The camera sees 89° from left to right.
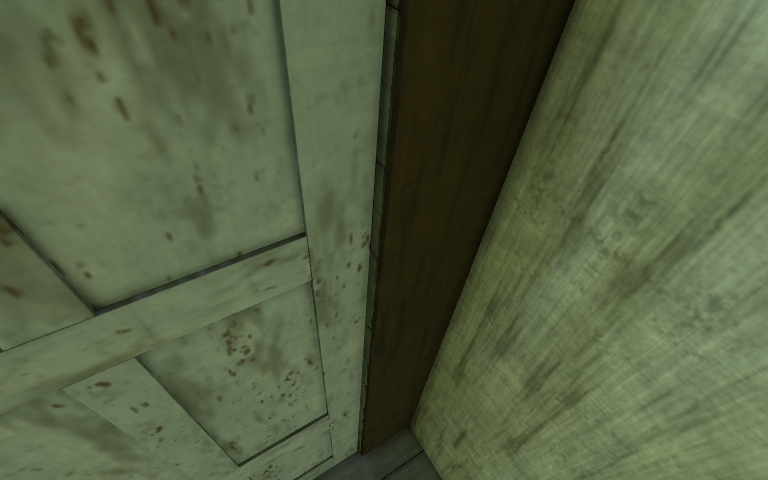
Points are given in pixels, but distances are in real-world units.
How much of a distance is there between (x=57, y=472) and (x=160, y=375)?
9.06 inches

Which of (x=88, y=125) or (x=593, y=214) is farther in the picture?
(x=593, y=214)

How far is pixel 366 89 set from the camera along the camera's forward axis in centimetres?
40.5

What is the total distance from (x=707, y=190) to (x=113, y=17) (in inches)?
21.22

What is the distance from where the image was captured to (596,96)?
46.1 centimetres

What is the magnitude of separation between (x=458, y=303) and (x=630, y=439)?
1.330ft

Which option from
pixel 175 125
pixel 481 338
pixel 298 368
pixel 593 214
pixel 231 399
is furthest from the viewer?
pixel 481 338

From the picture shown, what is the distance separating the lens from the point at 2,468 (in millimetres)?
514

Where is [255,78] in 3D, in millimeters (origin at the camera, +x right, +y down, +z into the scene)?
(-113, -143, 345)

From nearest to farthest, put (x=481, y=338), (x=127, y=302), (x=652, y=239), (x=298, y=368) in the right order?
1. (x=127, y=302)
2. (x=652, y=239)
3. (x=298, y=368)
4. (x=481, y=338)

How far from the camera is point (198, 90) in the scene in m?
0.327

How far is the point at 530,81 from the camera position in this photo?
50.2cm

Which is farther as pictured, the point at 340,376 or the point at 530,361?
the point at 340,376

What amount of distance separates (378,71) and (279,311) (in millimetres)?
389

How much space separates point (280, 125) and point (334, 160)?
0.078m

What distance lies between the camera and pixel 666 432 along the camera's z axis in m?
0.547

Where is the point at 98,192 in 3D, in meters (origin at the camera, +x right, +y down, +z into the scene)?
(-0.248, -0.041, 0.339)

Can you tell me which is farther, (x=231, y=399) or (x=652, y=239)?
(x=231, y=399)

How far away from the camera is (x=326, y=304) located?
65.7 centimetres

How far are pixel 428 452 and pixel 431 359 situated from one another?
63.9 centimetres

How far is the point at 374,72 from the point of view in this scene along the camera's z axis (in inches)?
15.61

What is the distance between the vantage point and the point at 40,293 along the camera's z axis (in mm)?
364

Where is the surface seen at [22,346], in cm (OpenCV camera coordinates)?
(-36.3, 10.7, 39.3)
